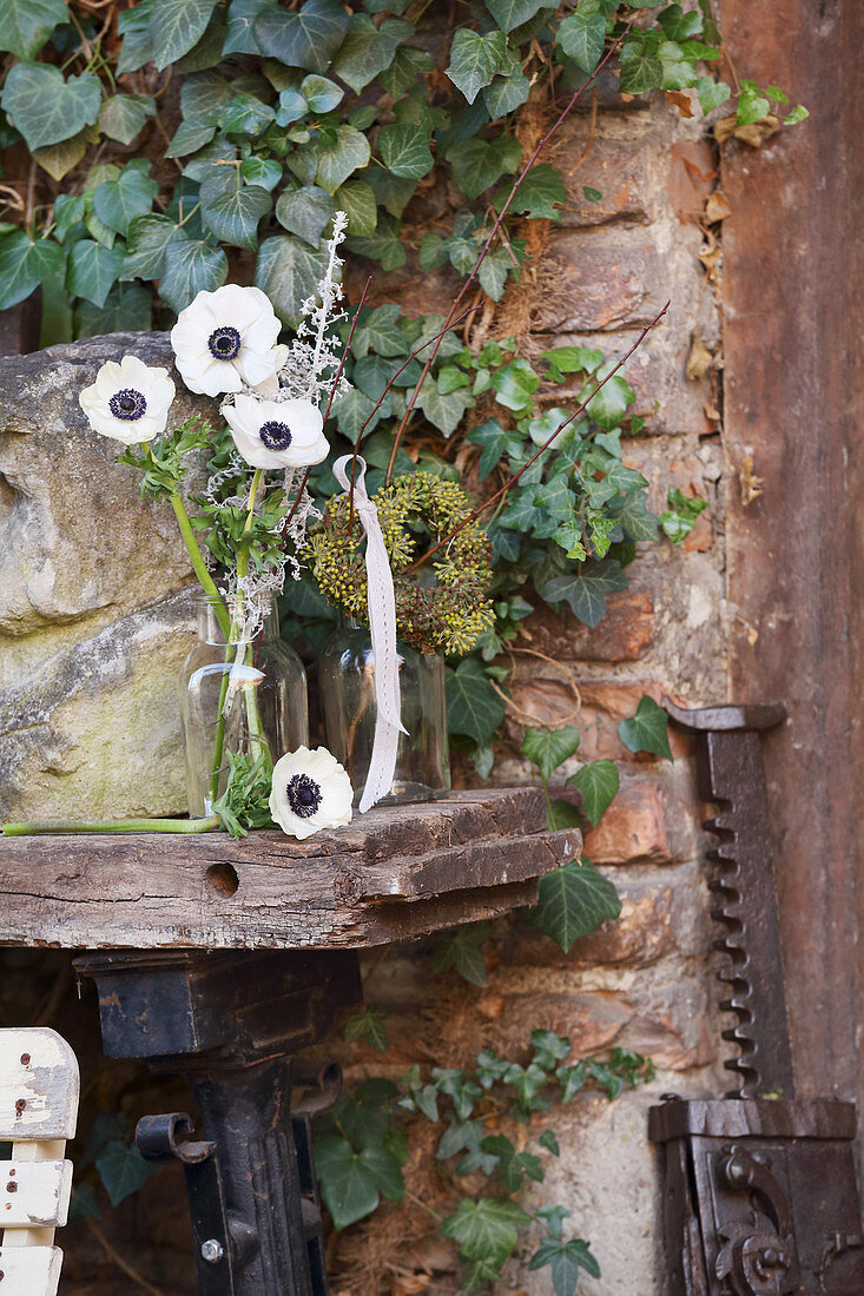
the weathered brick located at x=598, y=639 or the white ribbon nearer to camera the white ribbon
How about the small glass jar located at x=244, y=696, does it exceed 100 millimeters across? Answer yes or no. no
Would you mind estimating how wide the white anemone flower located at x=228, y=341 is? about 70 millimeters
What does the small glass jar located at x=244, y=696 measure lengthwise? about 135 millimeters
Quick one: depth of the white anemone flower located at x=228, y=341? about 1111 millimeters
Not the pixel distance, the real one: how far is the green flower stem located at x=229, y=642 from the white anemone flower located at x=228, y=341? about 181 millimeters
